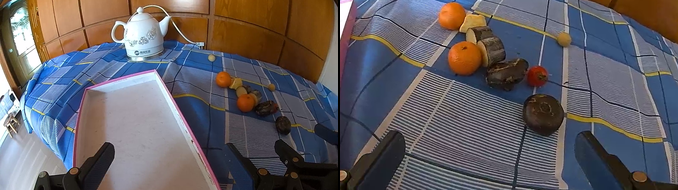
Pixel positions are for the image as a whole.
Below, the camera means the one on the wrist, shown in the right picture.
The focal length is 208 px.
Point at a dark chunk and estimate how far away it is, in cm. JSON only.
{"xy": [506, 73], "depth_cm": 21.7}
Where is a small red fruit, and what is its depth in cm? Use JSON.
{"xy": [537, 76], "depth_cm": 24.1}
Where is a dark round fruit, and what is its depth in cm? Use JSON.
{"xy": [543, 113], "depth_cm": 20.0}
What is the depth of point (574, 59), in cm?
30.7
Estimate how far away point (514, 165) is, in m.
0.175
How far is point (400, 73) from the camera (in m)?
0.232
